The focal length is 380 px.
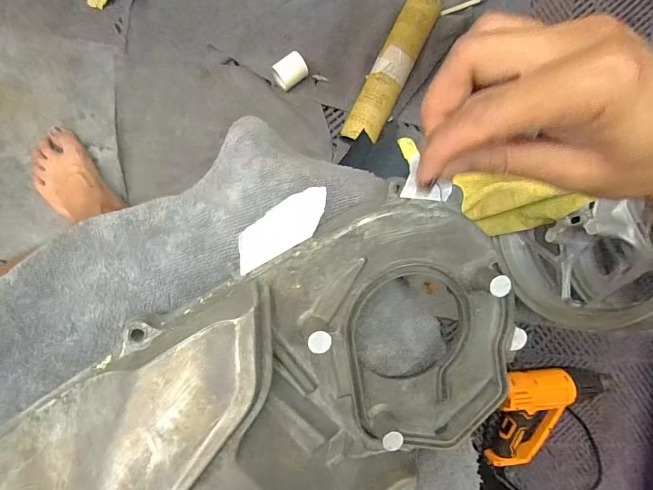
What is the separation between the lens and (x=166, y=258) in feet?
0.718

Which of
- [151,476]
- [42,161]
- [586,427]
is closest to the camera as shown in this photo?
[151,476]

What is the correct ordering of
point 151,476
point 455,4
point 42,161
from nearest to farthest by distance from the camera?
1. point 151,476
2. point 42,161
3. point 455,4

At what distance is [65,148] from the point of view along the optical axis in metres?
0.607

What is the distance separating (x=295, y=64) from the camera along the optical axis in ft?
2.129

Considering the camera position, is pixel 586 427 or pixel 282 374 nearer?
pixel 282 374

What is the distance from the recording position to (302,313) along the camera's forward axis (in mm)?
204

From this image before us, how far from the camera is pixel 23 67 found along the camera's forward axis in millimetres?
583

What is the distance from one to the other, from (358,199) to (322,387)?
0.110 metres

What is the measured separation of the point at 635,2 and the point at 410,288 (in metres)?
1.002

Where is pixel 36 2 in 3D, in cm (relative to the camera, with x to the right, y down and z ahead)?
(-48.1, -40.2, 58.6)

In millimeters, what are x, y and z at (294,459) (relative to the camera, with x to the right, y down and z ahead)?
(-18, 113, 197)

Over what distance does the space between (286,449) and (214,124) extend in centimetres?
59.5

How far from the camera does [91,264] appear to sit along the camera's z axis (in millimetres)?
242

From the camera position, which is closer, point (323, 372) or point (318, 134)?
point (323, 372)

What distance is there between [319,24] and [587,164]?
0.650 metres

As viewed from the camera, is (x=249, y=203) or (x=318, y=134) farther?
(x=318, y=134)

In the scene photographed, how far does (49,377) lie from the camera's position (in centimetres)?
22.2

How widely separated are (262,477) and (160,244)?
0.139 m

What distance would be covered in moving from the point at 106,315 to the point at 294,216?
0.469ft

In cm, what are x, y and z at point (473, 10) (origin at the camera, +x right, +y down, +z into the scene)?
(27.6, -44.5, 74.0)

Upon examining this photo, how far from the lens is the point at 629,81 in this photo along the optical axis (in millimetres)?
148

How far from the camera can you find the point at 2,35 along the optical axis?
57.3 centimetres
